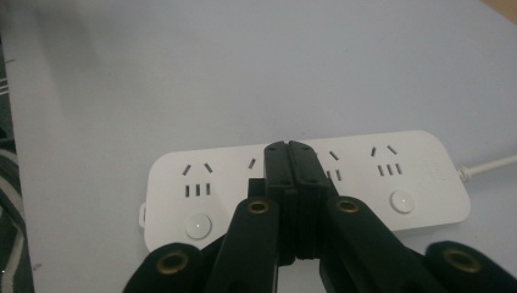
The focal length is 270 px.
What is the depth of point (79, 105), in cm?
22.9
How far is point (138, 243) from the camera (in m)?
0.18
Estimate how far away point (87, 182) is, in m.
0.20
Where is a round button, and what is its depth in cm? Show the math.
Location: (198, 226)
Endpoints: (185, 226), (211, 226)
Span in pixels = 211 - 185 = 26 px
Actual span ≈ 1.5 cm
Distance from the camera = focal length · actual span / span in pixels = 270 · 1.5 / 26 = 15.6 cm
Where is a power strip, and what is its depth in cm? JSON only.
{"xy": [390, 169], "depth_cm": 17.8}
